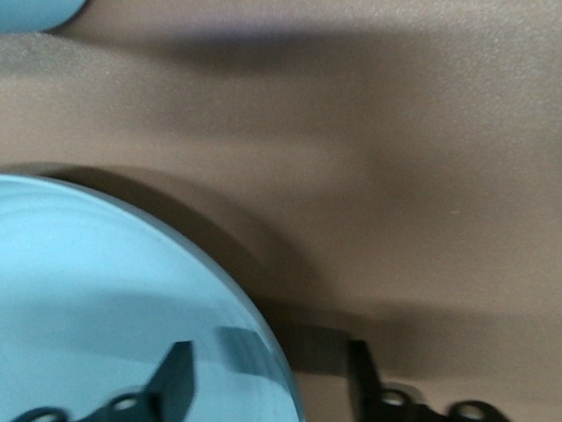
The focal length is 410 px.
**Question:** For alignment with the light blue plate seen at (78,290), is a rightward move of the end effector required?
**Answer:** no

**Question:** Along the tool's pointing axis, how far past the tip is the light blue plate seen at (78,290)?
**Answer:** 11 millimeters

**Question:** Vertically, in the tool's frame, how far is it from the tool tip's line to the light blue plate seen at (78,290)?
**Answer:** up: 24 millimeters

